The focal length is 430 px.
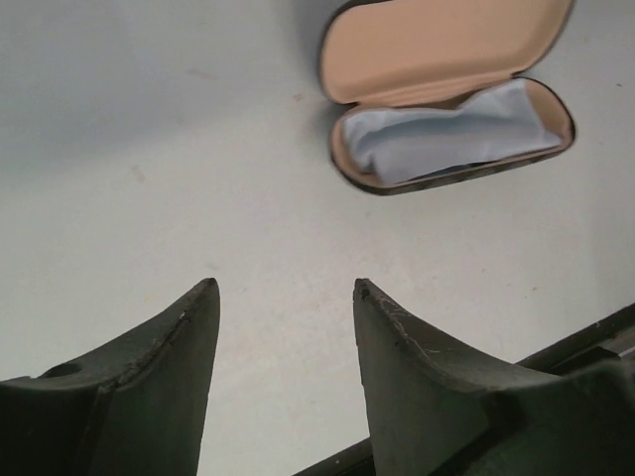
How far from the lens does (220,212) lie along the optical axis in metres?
0.256

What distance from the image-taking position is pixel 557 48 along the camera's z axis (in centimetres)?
30.7

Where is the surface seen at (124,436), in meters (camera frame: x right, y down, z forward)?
(-0.029, 0.030, 0.062)

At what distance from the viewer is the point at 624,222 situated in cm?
35.9

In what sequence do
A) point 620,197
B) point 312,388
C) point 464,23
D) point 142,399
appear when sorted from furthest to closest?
1. point 620,197
2. point 312,388
3. point 464,23
4. point 142,399

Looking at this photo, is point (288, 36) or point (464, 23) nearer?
point (288, 36)

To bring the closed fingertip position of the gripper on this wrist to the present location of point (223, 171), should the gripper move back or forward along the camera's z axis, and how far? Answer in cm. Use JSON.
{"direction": "forward", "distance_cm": 10.3}

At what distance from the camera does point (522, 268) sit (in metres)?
0.336

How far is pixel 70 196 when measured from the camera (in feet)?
0.749

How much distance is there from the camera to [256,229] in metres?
0.265

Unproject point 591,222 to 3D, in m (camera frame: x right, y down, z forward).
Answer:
(0.215, -0.012, 0.348)

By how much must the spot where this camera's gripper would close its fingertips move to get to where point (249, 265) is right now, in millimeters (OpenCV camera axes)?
(-32, -1, 119)

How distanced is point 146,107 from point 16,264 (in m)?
0.114

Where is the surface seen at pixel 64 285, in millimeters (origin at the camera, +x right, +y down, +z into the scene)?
(-146, 27, 236)

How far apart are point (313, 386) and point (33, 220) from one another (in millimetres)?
205

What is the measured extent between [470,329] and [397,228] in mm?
105

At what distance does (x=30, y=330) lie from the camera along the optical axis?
23.4 centimetres

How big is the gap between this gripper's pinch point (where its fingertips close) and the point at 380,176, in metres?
0.121

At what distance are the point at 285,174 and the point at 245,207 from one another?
3.2cm

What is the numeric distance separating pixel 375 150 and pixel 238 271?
11.1 centimetres

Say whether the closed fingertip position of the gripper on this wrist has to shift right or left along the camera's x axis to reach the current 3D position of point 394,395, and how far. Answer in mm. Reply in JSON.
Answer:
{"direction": "right", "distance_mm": 28}

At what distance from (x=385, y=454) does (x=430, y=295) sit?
0.738ft

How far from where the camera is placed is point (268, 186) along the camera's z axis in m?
0.262

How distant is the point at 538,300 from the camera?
347 millimetres

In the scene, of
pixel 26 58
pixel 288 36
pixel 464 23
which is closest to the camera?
pixel 26 58

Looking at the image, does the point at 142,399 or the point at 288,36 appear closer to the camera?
the point at 142,399

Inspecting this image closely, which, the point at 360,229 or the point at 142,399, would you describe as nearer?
the point at 142,399
